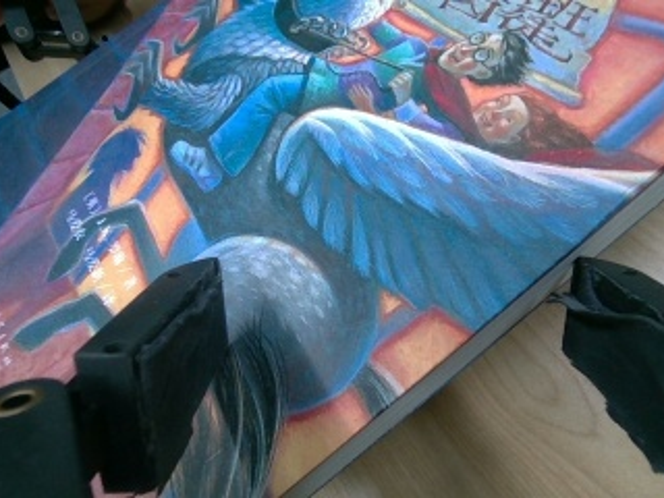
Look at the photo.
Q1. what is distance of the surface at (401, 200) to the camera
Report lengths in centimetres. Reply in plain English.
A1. Roughly 10.1 centimeters from the viewpoint.

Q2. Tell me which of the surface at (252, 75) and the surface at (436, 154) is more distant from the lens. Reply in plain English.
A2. The farther one is the surface at (252, 75).

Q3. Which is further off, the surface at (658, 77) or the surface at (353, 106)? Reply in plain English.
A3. The surface at (353, 106) is further away.

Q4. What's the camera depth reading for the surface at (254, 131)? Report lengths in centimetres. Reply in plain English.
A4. It's 12.9 centimeters away.

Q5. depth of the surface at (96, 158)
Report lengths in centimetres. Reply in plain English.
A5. Its depth is about 14.6 centimeters.

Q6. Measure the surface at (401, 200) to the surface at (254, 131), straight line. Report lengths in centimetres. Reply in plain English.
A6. Around 5.2 centimeters, point to point.

